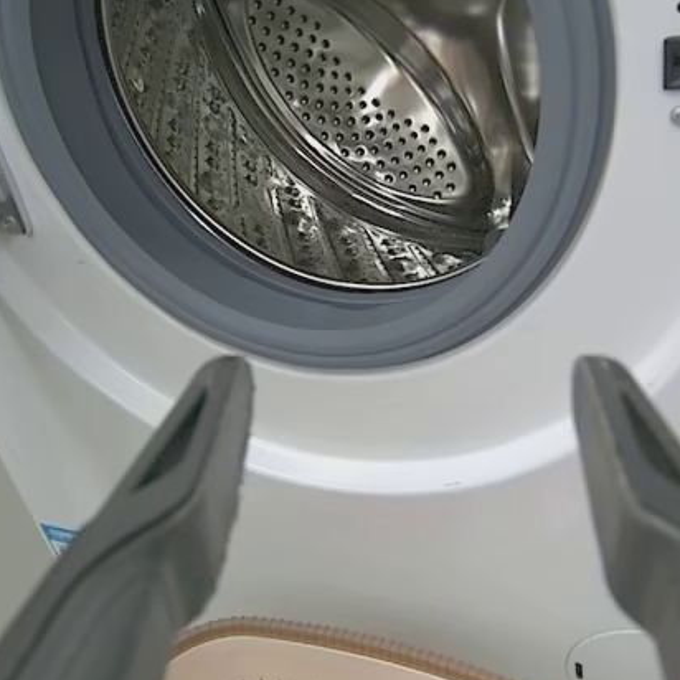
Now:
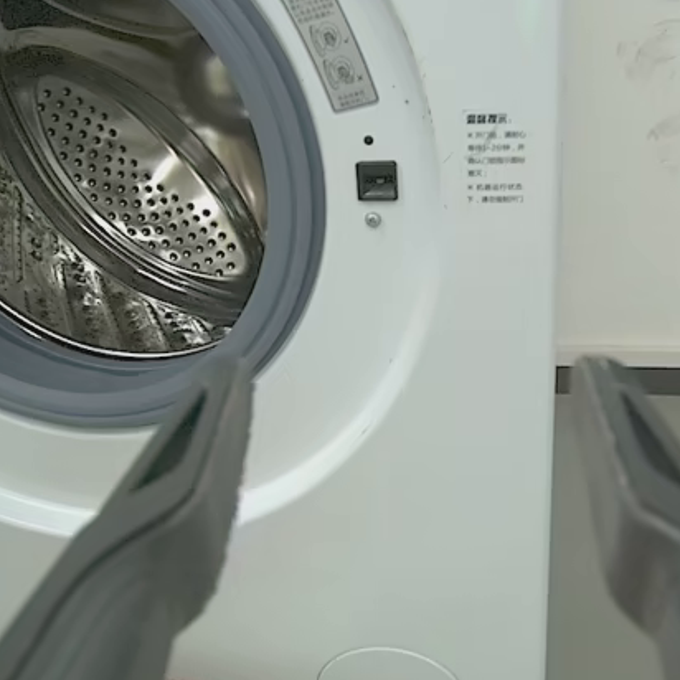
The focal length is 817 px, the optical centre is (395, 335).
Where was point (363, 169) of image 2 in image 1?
[673, 46]
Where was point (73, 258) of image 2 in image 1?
[287, 182]
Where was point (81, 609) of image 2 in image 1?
on the gripper
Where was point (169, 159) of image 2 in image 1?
[386, 70]
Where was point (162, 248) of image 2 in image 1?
[377, 169]
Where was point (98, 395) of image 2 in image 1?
[322, 332]
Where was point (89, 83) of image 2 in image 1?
out of view
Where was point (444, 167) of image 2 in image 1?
out of view
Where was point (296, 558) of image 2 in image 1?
[551, 523]
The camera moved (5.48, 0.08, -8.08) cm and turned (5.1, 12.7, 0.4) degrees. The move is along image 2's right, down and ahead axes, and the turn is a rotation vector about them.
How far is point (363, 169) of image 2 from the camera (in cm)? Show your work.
In image 1: (673, 46)
Lens distortion: small
With the camera's turn undone = (673, 46) rotated by (-5.1, -12.7, -0.4) degrees = (476, 136)
Shift in x = 476 − 363 = 113 px
Pixels from centre = 476 − 395 = 81 px
Depth = (focal length × move right − pixels from centre × move ahead) ÷ shift = (817 × 5.48 − 81 × (-8.08)) ÷ 113 = (4477.16 − (-654.48)) ÷ 113 = 5131.64 ÷ 113 = 45.4 cm
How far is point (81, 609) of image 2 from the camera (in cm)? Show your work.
In image 1: it moves with the camera, so can't triangulate
Estimated depth ≈ 7.4 cm
